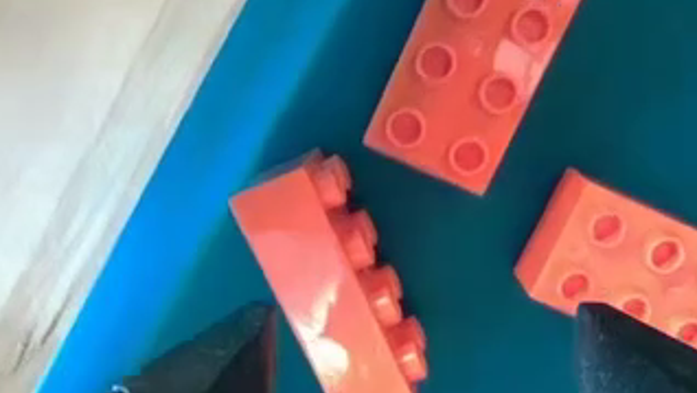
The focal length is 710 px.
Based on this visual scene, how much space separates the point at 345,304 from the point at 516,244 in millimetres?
55

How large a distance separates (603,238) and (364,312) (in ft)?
0.197

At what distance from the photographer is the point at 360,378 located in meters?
0.171

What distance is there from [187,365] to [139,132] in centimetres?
12.2

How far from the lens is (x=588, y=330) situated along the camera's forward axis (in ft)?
0.328

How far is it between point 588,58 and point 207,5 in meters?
0.099

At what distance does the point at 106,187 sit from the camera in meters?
0.197

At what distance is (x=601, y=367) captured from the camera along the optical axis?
94 millimetres

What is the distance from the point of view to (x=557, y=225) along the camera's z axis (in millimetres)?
174

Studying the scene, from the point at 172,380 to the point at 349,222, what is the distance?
10.0 cm

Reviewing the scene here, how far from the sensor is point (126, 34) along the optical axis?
186 mm

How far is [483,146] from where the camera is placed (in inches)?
6.47

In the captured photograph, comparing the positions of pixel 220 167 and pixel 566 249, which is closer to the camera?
pixel 566 249

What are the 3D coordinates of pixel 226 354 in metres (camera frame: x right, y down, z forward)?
(-0.014, 0.019, 0.085)

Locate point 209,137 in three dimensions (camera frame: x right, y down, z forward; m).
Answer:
(-0.037, -0.016, 0.191)

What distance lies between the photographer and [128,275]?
201 mm

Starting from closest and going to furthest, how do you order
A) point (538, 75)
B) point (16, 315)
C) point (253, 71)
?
point (538, 75)
point (253, 71)
point (16, 315)

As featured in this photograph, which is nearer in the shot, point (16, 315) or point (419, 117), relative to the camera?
point (419, 117)

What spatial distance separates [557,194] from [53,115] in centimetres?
13.5

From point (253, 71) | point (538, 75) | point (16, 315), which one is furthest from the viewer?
point (16, 315)

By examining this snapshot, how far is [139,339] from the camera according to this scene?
0.674ft

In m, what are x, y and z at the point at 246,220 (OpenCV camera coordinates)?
(-0.023, 0.006, 0.163)

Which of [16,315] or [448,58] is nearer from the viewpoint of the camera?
[448,58]
